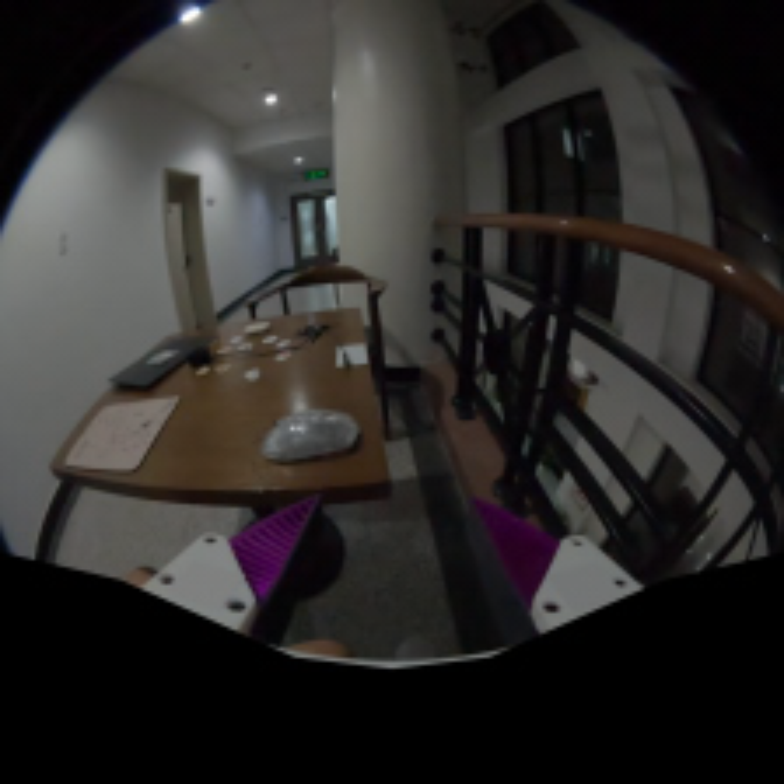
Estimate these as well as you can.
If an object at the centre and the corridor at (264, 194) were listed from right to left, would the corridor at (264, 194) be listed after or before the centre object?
after
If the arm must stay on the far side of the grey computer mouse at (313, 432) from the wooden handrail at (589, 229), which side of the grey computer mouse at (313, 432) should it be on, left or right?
left
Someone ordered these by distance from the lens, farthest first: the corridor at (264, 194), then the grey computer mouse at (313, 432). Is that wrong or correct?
correct
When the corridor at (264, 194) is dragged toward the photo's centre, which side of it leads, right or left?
right
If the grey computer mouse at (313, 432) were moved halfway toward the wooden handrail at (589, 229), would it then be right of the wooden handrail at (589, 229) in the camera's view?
no
